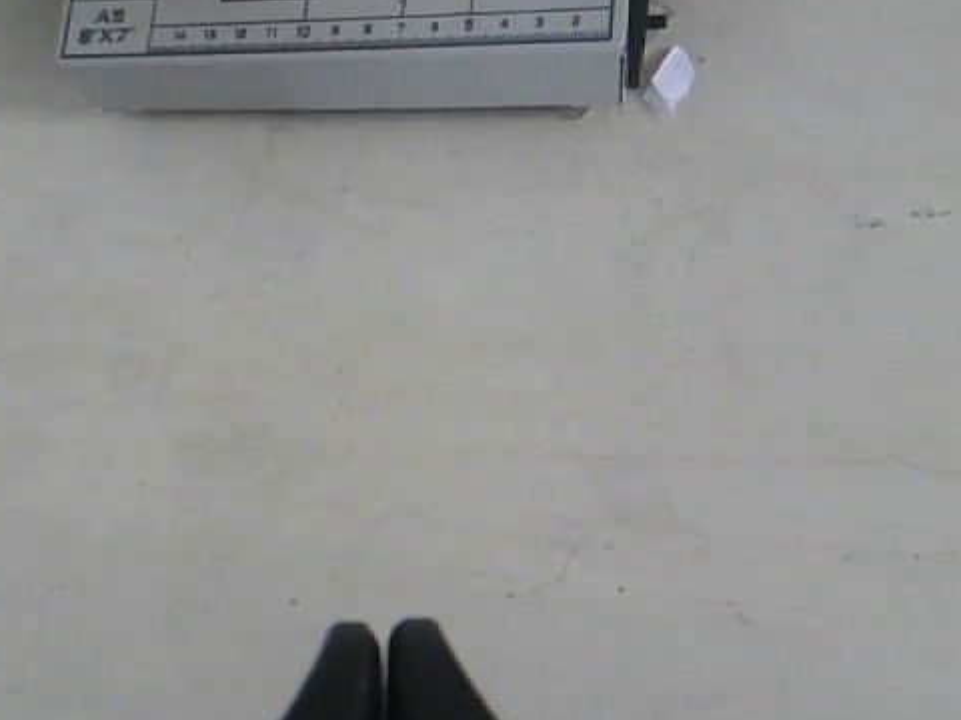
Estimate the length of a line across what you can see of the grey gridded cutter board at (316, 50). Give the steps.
Physical size: about 17.5 cm
Opposite edges: (61, 50), (623, 50)
Apparent size = 623 - 61 = 562 px
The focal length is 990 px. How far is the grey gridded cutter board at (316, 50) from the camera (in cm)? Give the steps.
Depth = focal length * physical size / apparent size = 990 * 17.5 / 562 = 30.8 cm
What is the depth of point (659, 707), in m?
0.275
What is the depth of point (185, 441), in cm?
32.4
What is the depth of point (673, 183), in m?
0.302
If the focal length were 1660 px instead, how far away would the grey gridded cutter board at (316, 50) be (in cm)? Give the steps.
Depth = focal length * physical size / apparent size = 1660 * 17.5 / 562 = 51.7 cm
